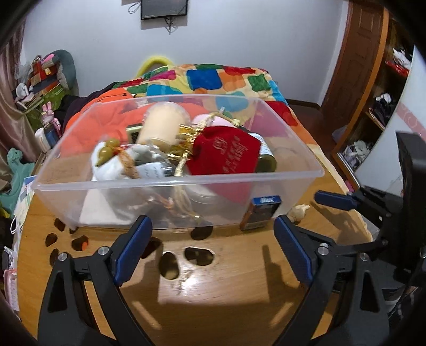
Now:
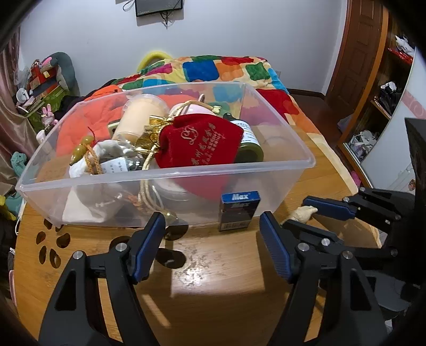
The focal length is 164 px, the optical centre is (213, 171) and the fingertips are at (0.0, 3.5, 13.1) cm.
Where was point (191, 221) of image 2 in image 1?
[216, 223]
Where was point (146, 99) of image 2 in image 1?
[170, 107]
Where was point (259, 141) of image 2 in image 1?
[272, 152]
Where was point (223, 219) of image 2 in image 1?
[249, 219]
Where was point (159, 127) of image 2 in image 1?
[191, 136]
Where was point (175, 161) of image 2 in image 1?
[208, 168]
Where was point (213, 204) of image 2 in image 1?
[237, 207]
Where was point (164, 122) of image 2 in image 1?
[194, 131]
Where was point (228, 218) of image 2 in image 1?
[253, 218]
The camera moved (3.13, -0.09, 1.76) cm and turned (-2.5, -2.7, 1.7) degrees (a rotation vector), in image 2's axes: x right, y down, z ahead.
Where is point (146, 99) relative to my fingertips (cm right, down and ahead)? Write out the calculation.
Match in image 1: (170, 107)
Lens distortion: too large to triangulate
Depth ≈ 16.6 cm
Right of the camera ≈ -7.7 cm
Down from the camera ≈ -8.5 cm
Offset = (right, down, depth) - fingertips = (-7.7, -8.5, 16.6) - (0.0, 3.5, 13.1) = (-7.7, -12.0, 3.5) cm
Between the fingers? no
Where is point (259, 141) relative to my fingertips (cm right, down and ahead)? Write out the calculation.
Match in image 1: (272, 152)
Lens distortion: small
With the camera's turn undone = (272, 152) rotated by (2.5, 2.7, -1.7) degrees = (281, 142)
Parallax in x = 281 - 259 = 22 px
Pixels from centre = 281 - 213 = 68 px
Depth = (focal length × move right - pixels from centre × move ahead) / parallax = (164 × 3.13 - 68 × 1.76) / 22 = (513.32 - 119.68) / 22 = 393.64 / 22 = 17.9 cm
Right of the camera ≈ 5.3 cm
Down from the camera ≈ -3.5 cm
Offset = (right, down, depth) - fingertips = (5.3, -3.5, 17.9) - (0.0, 3.5, 13.1) = (5.3, -7.0, 4.8) cm
Between the fingers? no
